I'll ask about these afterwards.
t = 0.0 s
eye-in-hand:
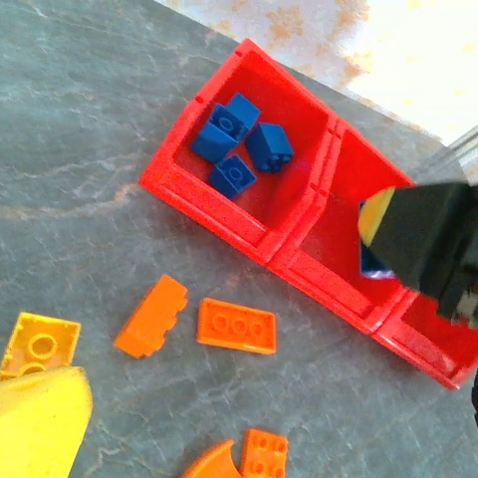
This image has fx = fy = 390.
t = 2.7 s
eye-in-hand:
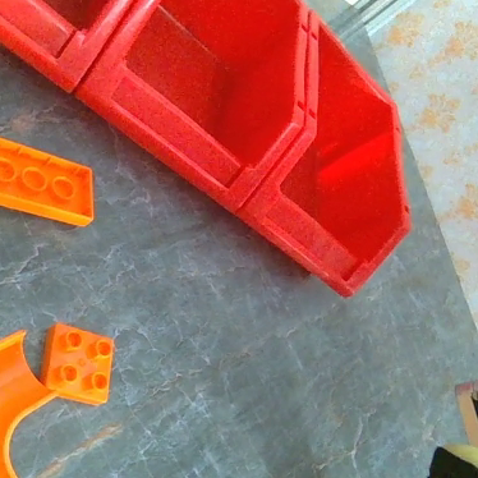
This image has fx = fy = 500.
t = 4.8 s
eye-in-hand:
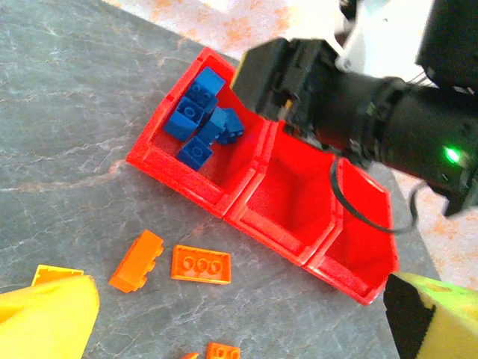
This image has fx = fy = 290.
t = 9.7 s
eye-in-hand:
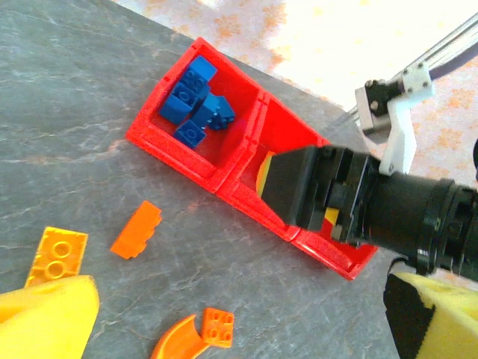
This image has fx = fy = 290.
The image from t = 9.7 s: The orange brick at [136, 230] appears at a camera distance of 10.5 inches.
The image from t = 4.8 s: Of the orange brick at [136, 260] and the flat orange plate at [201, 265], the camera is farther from the flat orange plate.
